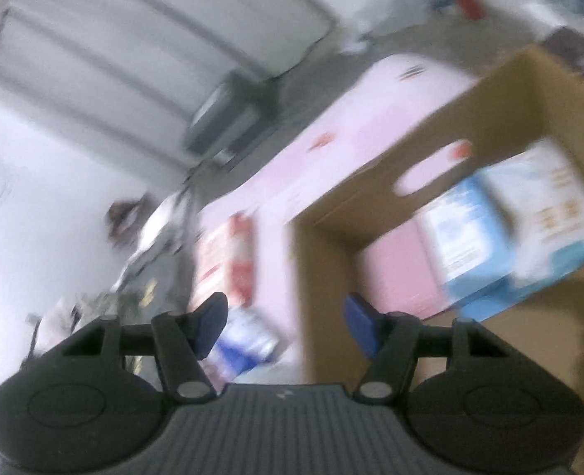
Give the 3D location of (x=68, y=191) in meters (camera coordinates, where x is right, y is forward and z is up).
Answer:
(-2.523, 2.807, 0.500)

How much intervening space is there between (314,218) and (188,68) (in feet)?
7.491

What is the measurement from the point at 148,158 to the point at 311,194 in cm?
282.4

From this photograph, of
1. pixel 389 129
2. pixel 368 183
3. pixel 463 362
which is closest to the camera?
pixel 463 362

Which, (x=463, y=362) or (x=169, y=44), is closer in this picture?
(x=463, y=362)

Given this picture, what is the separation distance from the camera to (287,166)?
0.574m

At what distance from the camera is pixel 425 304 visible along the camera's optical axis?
0.828ft

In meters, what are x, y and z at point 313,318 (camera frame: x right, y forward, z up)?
(0.019, 0.259, -0.069)

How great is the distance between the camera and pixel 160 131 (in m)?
2.515

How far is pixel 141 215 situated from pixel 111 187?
617mm

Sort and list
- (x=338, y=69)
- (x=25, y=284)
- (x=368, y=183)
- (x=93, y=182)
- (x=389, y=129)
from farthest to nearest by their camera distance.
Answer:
(x=93, y=182), (x=25, y=284), (x=338, y=69), (x=389, y=129), (x=368, y=183)

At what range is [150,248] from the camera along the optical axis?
2.529ft

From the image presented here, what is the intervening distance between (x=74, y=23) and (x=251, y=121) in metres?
1.730

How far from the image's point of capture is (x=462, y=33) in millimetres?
949

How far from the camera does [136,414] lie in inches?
1.84

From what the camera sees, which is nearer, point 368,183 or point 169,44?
point 368,183

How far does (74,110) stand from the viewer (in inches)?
86.05

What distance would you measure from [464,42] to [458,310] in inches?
48.39

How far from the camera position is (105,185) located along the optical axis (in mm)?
2962

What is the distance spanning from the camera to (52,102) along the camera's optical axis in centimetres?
206.1

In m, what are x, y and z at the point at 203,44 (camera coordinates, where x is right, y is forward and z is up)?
(-0.639, 1.869, 1.399)

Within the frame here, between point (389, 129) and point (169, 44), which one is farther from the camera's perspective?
point (169, 44)

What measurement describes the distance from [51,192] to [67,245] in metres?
0.769
